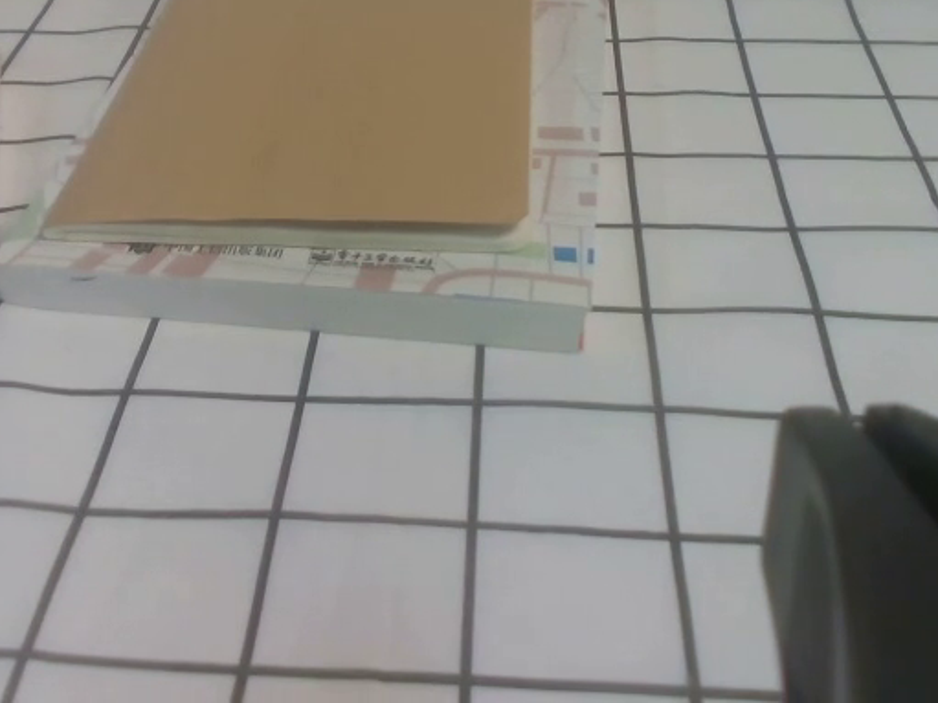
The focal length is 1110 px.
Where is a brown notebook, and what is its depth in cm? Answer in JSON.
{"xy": [327, 78], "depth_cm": 37.6}
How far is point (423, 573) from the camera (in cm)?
26.0
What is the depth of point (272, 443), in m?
0.291
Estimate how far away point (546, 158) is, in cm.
35.4
